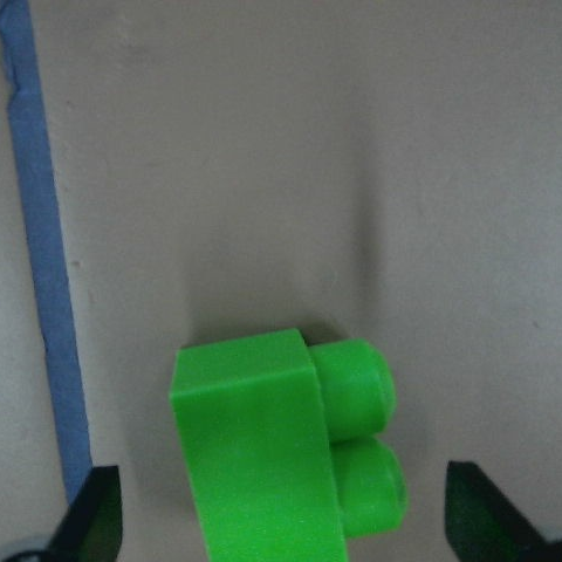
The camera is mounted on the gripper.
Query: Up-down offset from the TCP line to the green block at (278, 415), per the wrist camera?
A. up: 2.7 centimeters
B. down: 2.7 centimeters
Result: A. up: 2.7 centimeters
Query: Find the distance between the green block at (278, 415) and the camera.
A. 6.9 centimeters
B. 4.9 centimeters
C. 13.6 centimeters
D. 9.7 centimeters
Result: C. 13.6 centimeters
